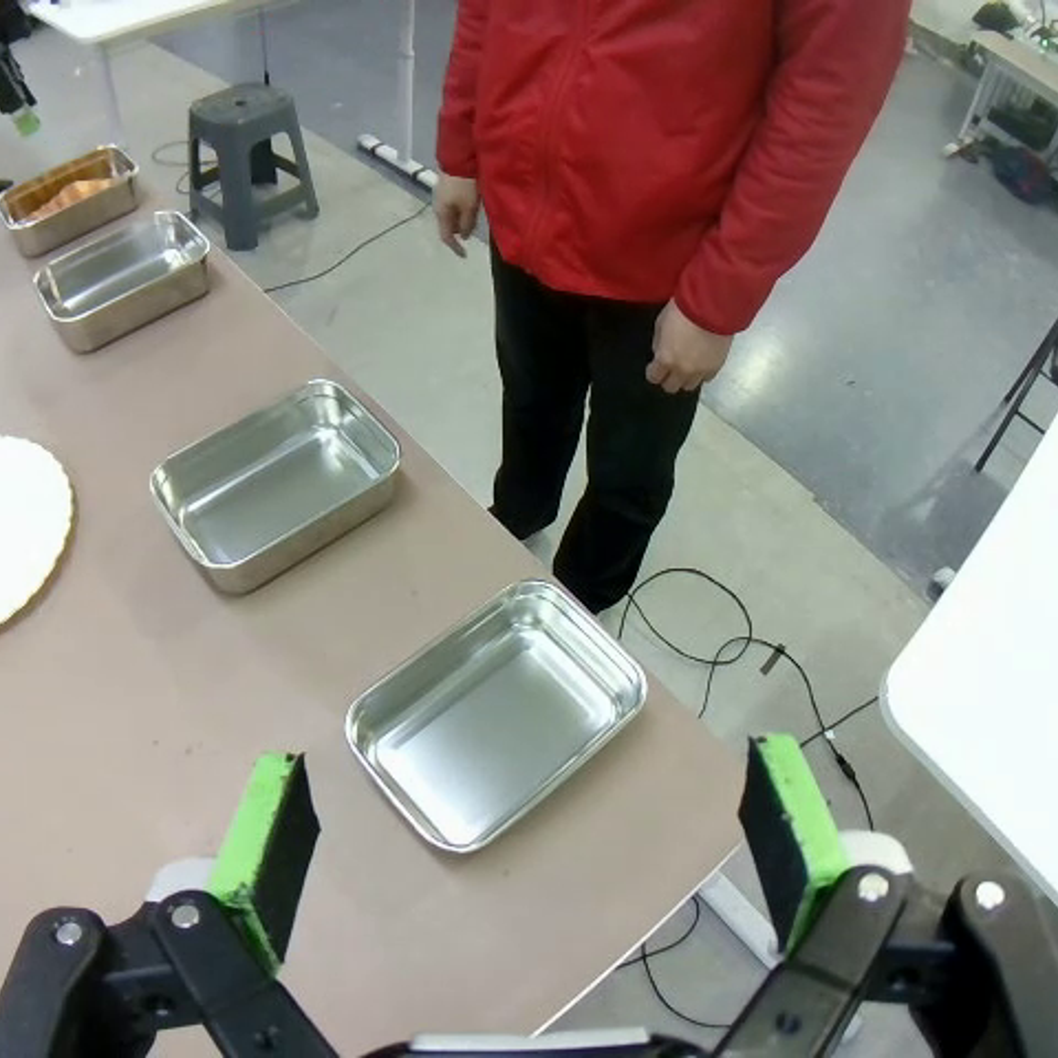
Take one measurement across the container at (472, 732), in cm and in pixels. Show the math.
Real size ≈ 18.7 cm
Opposite edges: (390, 797), (600, 629)
Size in the image = √((600 - 390)² + (797 - 629)²) = 269 px
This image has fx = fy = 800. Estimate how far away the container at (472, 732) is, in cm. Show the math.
Distance from the camera = focal length · real size / size in the image = 800 · 18.7 / 269 = 55.6 cm
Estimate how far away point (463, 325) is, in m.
2.15
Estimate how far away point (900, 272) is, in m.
2.52
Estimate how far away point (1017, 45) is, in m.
2.82
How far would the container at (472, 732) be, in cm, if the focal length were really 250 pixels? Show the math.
Distance from the camera = focal length · real size / size in the image = 250 · 18.7 / 269 = 17.4 cm
